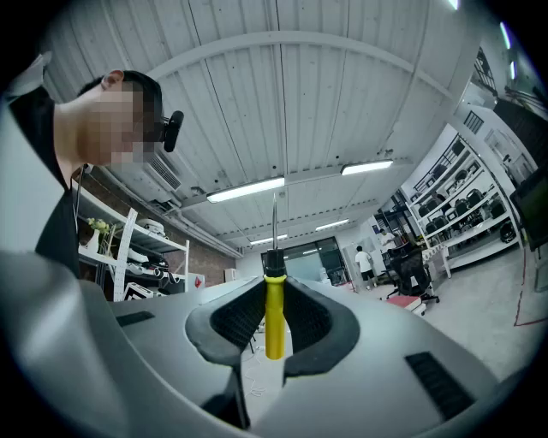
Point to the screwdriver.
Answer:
[275,329]

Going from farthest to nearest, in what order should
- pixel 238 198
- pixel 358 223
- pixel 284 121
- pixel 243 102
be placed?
1. pixel 358 223
2. pixel 238 198
3. pixel 284 121
4. pixel 243 102

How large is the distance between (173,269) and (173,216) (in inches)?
40.92

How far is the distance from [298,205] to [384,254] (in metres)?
4.677

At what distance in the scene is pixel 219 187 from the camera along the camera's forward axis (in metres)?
2.251

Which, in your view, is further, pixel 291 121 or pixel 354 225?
pixel 354 225

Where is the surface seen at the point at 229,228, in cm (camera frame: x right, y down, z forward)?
(-136.1, 42.2, 379.8)

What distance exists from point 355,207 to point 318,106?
361.5cm

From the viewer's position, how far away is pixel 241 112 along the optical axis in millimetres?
1266

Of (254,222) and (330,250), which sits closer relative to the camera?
(254,222)

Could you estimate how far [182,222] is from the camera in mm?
2350

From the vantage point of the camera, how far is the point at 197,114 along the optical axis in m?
1.138

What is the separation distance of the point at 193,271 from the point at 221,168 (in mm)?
2462

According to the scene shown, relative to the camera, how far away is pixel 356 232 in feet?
17.800

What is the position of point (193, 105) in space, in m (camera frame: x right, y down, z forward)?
(-0.896, -1.215, 1.041)

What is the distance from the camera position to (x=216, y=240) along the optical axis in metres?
3.456

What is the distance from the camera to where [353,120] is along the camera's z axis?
150.1 centimetres

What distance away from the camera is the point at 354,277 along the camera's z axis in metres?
4.242
